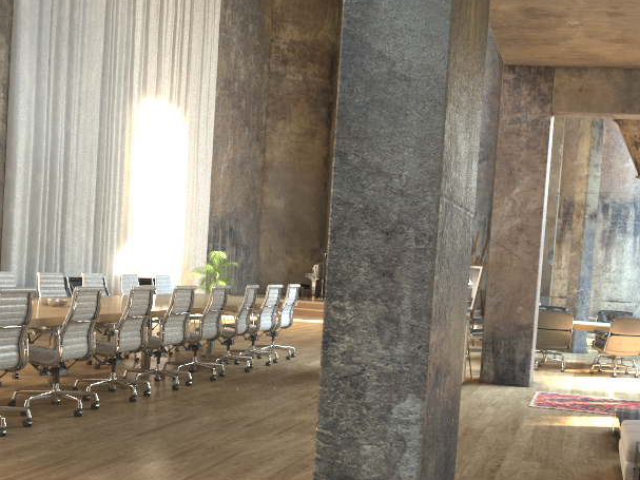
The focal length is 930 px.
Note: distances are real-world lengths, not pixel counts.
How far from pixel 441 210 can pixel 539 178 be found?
7.69m

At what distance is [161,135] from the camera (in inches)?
794

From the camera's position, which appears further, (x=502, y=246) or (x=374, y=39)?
(x=502, y=246)

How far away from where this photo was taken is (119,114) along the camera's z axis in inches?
725

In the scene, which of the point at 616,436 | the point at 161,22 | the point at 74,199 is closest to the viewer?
the point at 616,436

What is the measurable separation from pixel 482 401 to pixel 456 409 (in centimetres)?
514

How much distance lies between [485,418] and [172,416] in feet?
9.39

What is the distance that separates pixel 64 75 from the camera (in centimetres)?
1668

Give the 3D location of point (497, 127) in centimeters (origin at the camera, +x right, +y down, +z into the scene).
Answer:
(498, -315, 2612)

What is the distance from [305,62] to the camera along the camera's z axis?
88.7 ft

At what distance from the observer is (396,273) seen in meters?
3.70

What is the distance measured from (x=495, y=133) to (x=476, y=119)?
72.3 feet

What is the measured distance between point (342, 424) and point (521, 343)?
7.70m

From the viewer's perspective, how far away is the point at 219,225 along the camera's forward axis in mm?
23789

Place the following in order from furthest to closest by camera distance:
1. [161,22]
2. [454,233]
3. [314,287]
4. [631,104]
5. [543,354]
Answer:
1. [314,287]
2. [161,22]
3. [543,354]
4. [631,104]
5. [454,233]

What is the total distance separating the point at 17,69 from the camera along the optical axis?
50.6 feet

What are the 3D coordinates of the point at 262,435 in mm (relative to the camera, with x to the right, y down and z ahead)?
(-443, 1482, 6999)

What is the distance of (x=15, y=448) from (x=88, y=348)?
176 centimetres

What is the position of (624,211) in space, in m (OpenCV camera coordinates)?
(7.87, -0.75, 23.57)

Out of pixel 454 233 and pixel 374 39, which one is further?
pixel 454 233

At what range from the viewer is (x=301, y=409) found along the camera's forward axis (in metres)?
8.32

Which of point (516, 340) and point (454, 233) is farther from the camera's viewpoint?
point (516, 340)

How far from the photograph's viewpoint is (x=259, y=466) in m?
5.91
